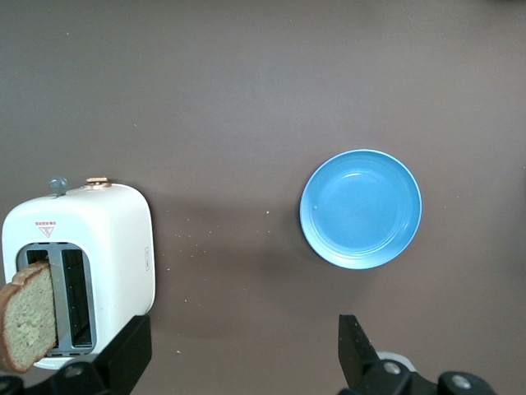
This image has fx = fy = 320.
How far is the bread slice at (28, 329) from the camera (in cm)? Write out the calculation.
Real span ≈ 11.5 cm
Opposite edges: (28, 265), (28, 369)
Span in pixels = 369 - 265 = 104 px
Depth = focal length * real span / span in pixels = 320 * 11.5 / 104 = 35.4 cm
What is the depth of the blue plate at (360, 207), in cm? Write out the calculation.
Real span ≈ 19.7 cm
Opposite edges: (300, 209), (421, 209)
Span in pixels = 421 - 300 = 121 px
Depth = focal length * real span / span in pixels = 320 * 19.7 / 121 = 52.1 cm
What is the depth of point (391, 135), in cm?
52.5
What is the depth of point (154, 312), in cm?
56.5
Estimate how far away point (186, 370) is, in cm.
58.4
